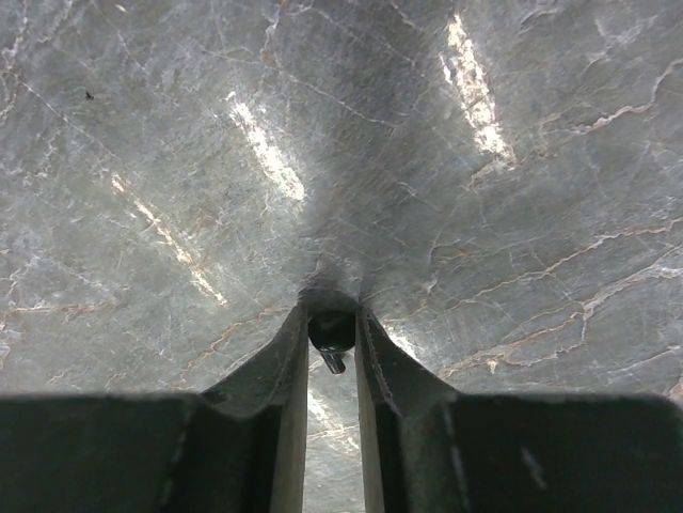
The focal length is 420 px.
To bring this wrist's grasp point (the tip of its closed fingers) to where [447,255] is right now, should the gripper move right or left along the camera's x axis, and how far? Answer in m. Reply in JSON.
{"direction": "right", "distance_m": 0.037}

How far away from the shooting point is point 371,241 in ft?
0.44

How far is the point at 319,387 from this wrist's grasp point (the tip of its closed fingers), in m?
0.04

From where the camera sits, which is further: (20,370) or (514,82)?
(20,370)

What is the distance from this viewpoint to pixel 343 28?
0.332ft

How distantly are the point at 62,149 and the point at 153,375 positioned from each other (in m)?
0.10

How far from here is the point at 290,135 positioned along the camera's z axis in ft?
0.38

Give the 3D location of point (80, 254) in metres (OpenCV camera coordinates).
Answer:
(-0.092, -0.001, 0.147)

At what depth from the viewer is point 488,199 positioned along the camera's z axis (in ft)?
0.40

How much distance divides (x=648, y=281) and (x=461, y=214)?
2.63 inches

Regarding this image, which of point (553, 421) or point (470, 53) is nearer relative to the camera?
point (553, 421)

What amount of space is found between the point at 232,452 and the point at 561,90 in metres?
0.11

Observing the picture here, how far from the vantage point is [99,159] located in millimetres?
126

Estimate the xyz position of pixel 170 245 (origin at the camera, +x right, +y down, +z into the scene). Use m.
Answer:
(-0.058, -0.004, 0.142)

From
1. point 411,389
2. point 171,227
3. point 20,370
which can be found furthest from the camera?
point 20,370

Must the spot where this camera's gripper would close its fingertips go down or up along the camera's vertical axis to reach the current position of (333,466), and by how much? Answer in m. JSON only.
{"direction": "down", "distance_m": 0.084}

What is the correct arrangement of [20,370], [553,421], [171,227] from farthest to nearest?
[20,370], [171,227], [553,421]

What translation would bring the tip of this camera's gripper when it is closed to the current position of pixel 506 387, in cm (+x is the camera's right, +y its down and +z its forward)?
(6.9, 3.1, 1.7)

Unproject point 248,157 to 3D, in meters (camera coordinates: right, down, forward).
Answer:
(-0.027, -0.029, 0.122)

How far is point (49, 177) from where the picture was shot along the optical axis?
0.430 ft

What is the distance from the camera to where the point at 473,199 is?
12.3 centimetres

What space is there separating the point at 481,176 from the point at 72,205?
13.0 cm

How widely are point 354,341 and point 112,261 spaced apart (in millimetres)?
91

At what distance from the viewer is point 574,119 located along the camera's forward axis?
10.8 centimetres

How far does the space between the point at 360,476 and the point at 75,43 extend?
212mm

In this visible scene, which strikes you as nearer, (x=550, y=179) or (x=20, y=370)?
(x=550, y=179)

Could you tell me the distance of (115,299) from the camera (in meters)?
0.16
